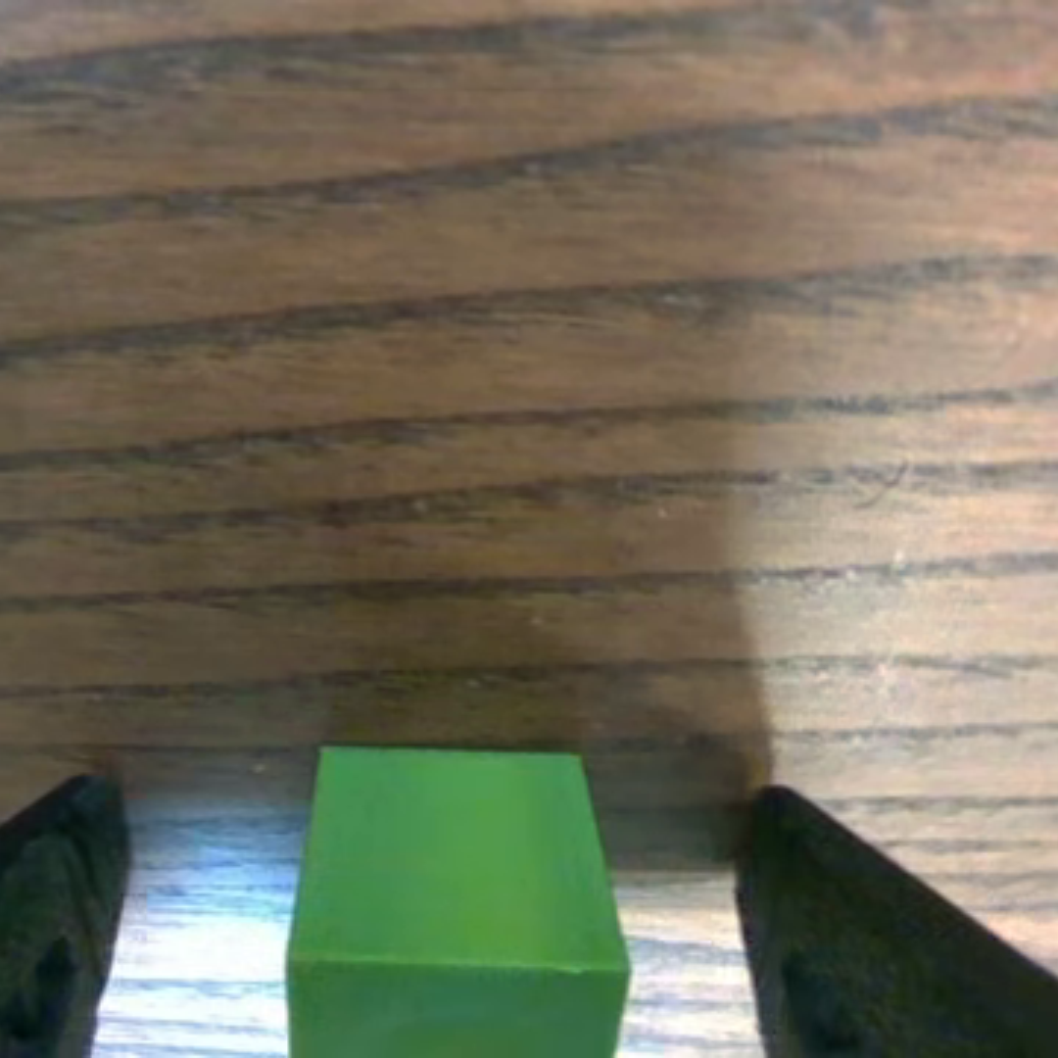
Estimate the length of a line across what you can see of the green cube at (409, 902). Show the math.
Real size ≈ 2.5 cm
Opposite edges: (295, 902), (615, 902)
Size in pixels = 615 − 295 = 320 px
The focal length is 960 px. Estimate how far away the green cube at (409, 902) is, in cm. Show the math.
Distance from the camera = focal length × real size ÷ size in pixels = 960 × 2.5 ÷ 320 = 7.5 cm
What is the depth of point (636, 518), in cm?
8.7
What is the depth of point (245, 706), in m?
0.095
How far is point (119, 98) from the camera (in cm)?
7.4
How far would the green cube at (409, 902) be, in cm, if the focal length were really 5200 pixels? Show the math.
Distance from the camera = focal length × real size ÷ size in pixels = 5200 × 2.5 ÷ 320 = 40.6 cm
